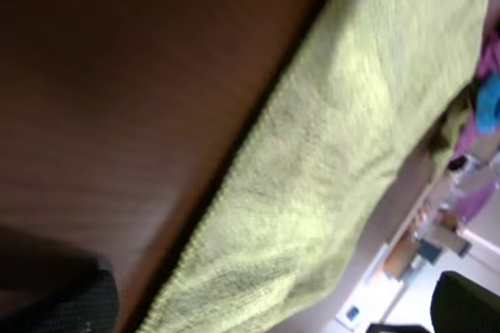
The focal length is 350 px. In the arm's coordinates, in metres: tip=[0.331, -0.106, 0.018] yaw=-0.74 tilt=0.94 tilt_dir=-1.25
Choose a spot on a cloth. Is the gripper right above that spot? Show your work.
Cloth: pixel (367, 86)
Spot straight below the gripper: (177, 214)
Error right in the picture ≈ 0.115 m
Error up in the picture ≈ -0.014 m (measured in the arm's xy plane; from this camera angle, the point appears above the landing spot)
Picture right, in the arm's axes = (cos(yaw), sin(yaw)) = (cos(-0.74), sin(-0.74)) = (0.738, -0.674)
Picture up, in the arm's axes = (-sin(yaw), cos(yaw)) = (0.674, 0.738)
Move = error right × picture right + error up × picture up = 0.115 × (0.738, -0.674) + (-0.014) × (0.674, 0.738) = (0.075, -0.088) m
Target = tip + move = (0.331, -0.106) + (0.075, -0.088) = (0.406, -0.194) m
Distance to move = √(0.075² + (-0.088)²) = 0.116 m
Lined up (within 0.02 m)? 0.116 ≥ 0.02, so no
